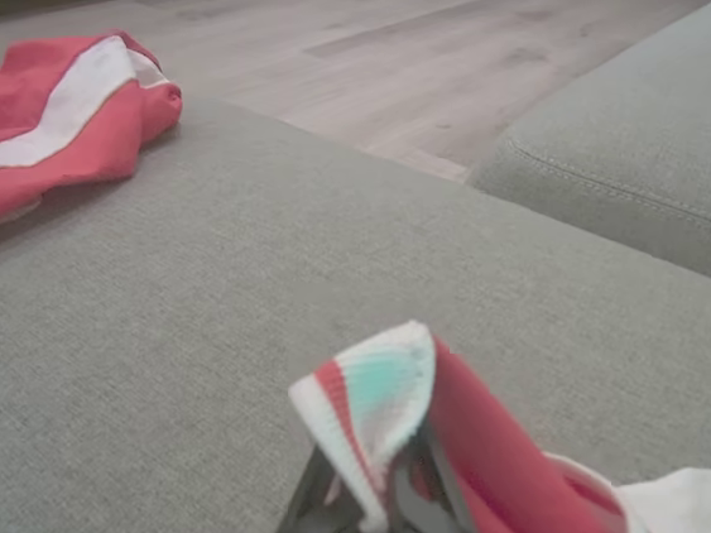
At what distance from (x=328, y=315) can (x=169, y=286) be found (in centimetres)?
7.0

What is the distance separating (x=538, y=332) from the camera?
249 mm

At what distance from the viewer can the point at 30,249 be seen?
28.9cm

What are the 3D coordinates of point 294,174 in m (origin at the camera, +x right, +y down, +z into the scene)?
(-0.035, -0.052, 0.375)

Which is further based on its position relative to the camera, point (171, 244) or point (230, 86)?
point (230, 86)

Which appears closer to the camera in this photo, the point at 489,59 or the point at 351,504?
the point at 351,504

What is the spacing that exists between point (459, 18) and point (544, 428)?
2258 mm

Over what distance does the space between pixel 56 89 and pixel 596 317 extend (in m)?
0.32

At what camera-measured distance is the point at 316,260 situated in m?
0.29

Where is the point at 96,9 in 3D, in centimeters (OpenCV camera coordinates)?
(-80.7, -79.1, 210.2)

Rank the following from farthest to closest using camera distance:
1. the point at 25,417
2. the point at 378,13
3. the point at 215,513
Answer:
the point at 378,13 > the point at 25,417 > the point at 215,513

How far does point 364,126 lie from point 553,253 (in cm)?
115.8

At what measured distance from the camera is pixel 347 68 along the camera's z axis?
175.5 centimetres

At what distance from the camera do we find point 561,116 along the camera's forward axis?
556 mm

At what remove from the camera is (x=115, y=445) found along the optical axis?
19.2 cm

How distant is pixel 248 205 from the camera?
0.33m

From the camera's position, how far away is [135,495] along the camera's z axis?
0.18 meters

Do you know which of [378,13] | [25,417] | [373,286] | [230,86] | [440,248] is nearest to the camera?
[25,417]

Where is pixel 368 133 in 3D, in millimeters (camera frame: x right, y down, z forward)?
(28, -280, 1403)

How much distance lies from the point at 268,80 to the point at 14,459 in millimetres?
1557

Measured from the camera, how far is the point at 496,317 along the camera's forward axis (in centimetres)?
25.7

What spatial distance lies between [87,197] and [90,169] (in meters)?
0.01

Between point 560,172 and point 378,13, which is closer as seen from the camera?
point 560,172
